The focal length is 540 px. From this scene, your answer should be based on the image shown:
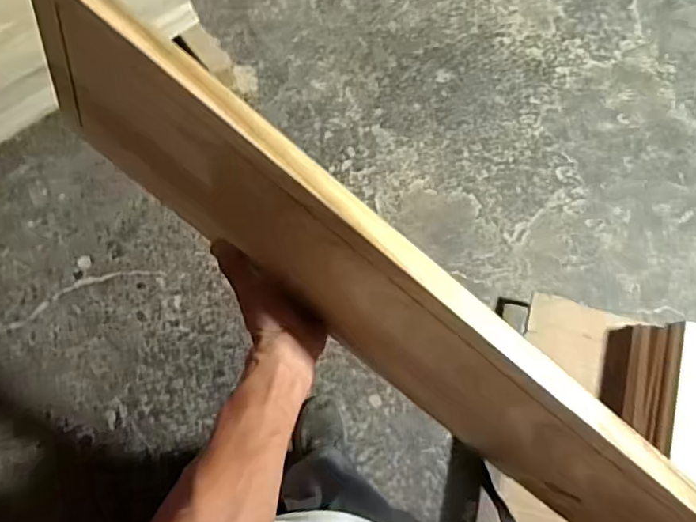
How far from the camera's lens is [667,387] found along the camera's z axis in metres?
1.060

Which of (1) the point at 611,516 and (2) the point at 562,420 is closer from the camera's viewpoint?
(2) the point at 562,420

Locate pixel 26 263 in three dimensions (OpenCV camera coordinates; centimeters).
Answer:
(-81.5, 0.3, 148.5)

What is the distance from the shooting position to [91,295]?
145.6cm

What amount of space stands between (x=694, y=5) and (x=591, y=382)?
121.9 centimetres

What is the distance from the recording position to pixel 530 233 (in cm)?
141.1

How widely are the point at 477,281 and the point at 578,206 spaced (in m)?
0.355

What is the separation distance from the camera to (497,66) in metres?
1.533

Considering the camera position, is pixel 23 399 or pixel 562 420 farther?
pixel 23 399

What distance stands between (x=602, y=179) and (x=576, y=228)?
166 millimetres

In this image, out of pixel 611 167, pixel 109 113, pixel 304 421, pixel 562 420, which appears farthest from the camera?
pixel 611 167

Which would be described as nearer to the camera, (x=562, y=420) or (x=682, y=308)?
(x=562, y=420)

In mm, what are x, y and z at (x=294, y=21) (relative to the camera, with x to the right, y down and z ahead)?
(-152, -712, 1597)

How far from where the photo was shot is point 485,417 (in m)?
0.476

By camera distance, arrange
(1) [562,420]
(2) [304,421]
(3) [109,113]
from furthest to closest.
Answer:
(2) [304,421] > (3) [109,113] > (1) [562,420]

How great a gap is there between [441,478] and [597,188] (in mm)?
861

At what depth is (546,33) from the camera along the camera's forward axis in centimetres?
154.1

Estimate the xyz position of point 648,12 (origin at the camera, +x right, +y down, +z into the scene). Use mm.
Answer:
(925, -764, 1538)

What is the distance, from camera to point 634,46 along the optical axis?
1517 mm

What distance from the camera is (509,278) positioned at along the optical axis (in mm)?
1400

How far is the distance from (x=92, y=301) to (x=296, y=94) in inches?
30.21

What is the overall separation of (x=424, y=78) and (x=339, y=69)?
24.6 cm

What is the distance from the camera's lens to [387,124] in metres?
1.499
